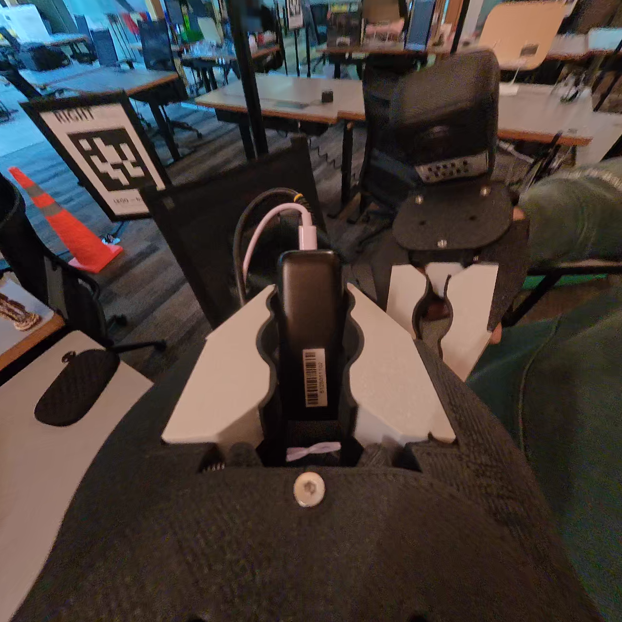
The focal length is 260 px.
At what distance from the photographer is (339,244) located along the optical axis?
202.9 cm

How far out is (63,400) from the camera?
60.3 centimetres

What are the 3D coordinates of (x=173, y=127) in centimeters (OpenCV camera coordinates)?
(-194.5, -258.5, 368.3)

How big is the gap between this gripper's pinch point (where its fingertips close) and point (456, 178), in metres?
0.13

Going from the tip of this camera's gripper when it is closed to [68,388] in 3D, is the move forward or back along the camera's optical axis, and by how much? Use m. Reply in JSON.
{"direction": "forward", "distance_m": 0.465}

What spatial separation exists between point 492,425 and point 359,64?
4070 mm

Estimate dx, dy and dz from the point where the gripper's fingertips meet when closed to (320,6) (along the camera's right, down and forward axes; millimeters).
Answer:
(123, -3778, 3099)

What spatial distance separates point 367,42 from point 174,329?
349.5 centimetres

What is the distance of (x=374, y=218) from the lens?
2.19m

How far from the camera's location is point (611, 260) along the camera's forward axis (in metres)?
0.26

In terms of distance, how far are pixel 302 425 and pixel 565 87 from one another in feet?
7.38

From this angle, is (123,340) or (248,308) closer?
(248,308)

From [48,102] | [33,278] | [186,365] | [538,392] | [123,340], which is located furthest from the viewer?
[123,340]

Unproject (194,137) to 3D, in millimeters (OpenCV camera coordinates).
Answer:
(-1594, -2372, 3562)

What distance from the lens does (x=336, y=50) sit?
9.216ft

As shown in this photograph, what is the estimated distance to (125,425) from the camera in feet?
0.21

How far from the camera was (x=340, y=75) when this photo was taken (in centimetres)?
324.0

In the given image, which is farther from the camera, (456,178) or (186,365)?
(456,178)

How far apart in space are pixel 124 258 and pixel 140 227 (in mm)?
406

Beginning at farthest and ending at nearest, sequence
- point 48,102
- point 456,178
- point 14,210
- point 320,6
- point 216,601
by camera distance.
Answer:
point 320,6
point 14,210
point 48,102
point 456,178
point 216,601

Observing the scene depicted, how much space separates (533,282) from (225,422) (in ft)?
5.66

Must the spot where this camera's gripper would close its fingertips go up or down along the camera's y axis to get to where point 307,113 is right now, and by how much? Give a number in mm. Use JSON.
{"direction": "up", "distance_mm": 1217}

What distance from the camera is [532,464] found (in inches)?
7.82

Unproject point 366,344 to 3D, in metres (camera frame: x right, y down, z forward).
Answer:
(0.020, 0.012, 0.092)

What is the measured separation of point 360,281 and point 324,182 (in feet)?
4.62

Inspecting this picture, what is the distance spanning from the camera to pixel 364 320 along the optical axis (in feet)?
0.34

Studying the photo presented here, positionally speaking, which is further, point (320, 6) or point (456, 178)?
point (320, 6)
